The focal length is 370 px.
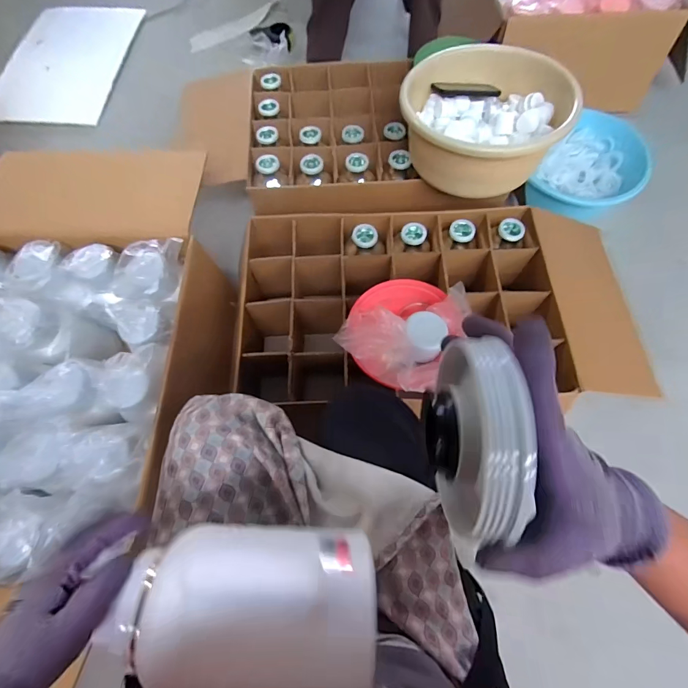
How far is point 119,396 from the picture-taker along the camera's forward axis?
26.71 inches

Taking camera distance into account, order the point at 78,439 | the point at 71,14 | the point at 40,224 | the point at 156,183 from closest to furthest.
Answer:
the point at 78,439 < the point at 40,224 < the point at 156,183 < the point at 71,14

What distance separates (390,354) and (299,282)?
0.410 metres

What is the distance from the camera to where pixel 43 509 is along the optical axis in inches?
23.84

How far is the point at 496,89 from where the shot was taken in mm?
872

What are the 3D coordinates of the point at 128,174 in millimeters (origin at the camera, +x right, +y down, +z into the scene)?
(-587, -461, 997)

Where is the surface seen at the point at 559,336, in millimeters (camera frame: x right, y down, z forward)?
(459, -16, 780)

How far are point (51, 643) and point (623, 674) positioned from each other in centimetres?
95.0

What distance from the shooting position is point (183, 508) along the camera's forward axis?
15.92 inches

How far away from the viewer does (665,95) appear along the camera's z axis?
1.544m

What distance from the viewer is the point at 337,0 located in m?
1.094

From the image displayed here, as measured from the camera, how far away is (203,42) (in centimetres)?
145.0

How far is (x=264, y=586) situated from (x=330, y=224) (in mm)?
808

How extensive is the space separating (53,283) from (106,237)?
1.036 feet

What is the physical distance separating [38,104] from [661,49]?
2.113 metres

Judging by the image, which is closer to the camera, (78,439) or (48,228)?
(78,439)

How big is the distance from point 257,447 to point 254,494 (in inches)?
2.11

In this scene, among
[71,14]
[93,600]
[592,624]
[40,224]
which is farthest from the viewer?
[71,14]

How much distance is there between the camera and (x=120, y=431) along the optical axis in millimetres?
663

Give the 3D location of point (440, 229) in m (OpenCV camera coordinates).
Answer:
(0.231, -0.275, 0.877)

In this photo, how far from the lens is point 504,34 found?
1.123 meters

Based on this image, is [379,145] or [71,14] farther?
[71,14]
